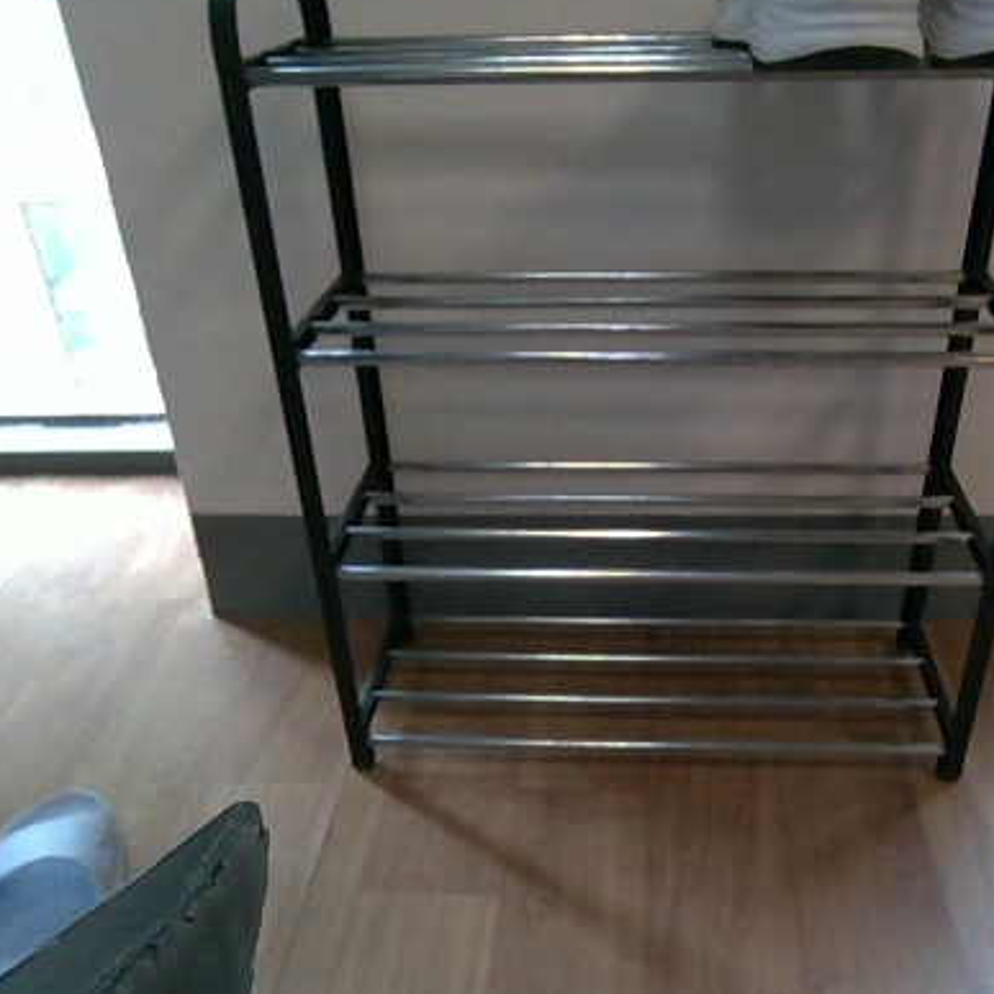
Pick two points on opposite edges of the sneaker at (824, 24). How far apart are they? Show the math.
Real span ≈ 8.7 cm
Edge pixels: (748, 24), (918, 24)
Span in the image = 918 - 748 = 170 px
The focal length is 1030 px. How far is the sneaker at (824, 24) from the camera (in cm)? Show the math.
Distance = focal length * real span / span in the image = 1030 * 8.7 / 170 = 52.7 cm
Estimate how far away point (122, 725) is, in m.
0.91
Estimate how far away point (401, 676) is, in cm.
95.9
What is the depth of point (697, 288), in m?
0.85
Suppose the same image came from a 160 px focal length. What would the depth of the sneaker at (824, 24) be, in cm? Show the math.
Distance = focal length * real span / span in the image = 160 * 8.7 / 170 = 8.2 cm
